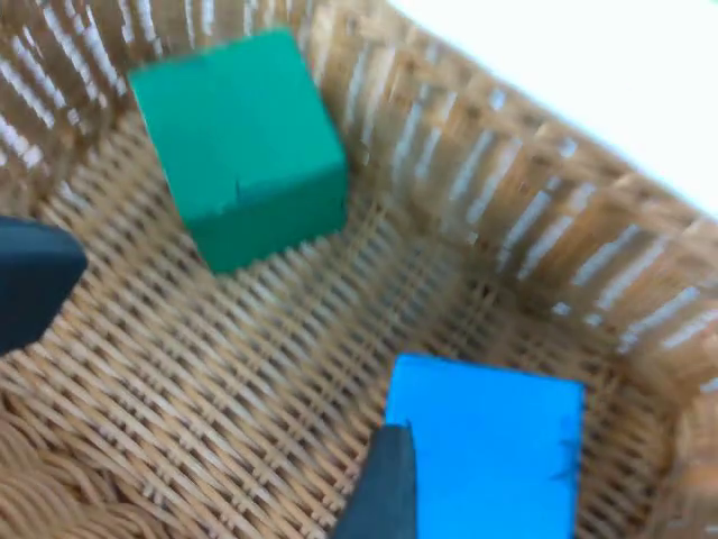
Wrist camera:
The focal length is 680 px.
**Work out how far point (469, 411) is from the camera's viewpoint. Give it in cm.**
Looks like 17.8 centimeters.

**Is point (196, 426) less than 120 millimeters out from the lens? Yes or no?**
No.

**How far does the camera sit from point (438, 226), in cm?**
Looks like 24.2 centimeters.

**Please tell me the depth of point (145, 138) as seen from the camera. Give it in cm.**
The depth is 25.2 centimeters.

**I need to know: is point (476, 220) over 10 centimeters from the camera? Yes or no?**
Yes.

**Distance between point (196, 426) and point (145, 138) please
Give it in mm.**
About 106 millimeters apart.

